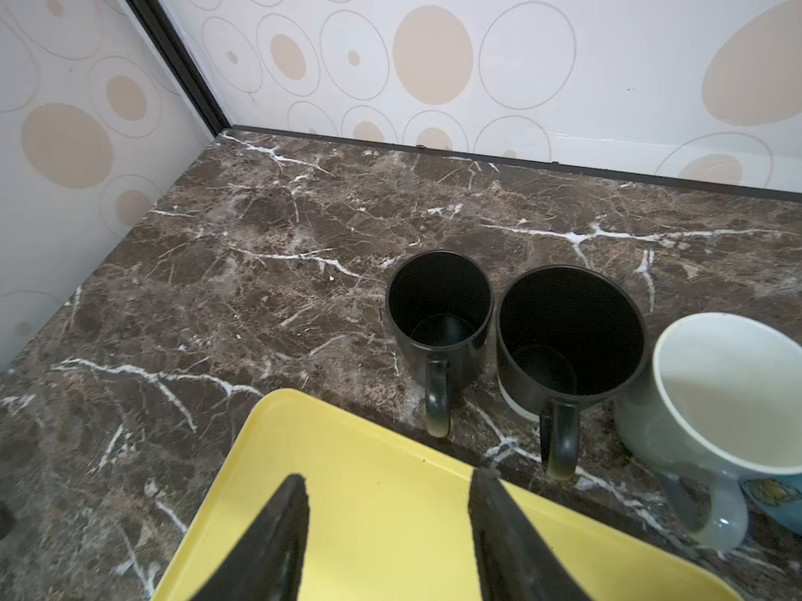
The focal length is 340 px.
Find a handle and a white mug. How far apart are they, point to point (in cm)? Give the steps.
Handle: pixel (558, 416), depth ≈ 19.8 cm
White mug: pixel (732, 409), depth ≈ 21.0 cm
Offset across the image ≈ 11.5 cm
Depth offset = 21.0 - 19.8 = 1.2 cm
Straight-line distance = √(offset across the image² + depth offset²) = √(11.5² + 1.2²) = 11.6 cm
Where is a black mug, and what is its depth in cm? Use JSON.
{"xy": [438, 291], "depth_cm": 30.2}
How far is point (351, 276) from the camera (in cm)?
39.5
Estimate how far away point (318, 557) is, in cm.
26.1
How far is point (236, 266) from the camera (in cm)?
43.7
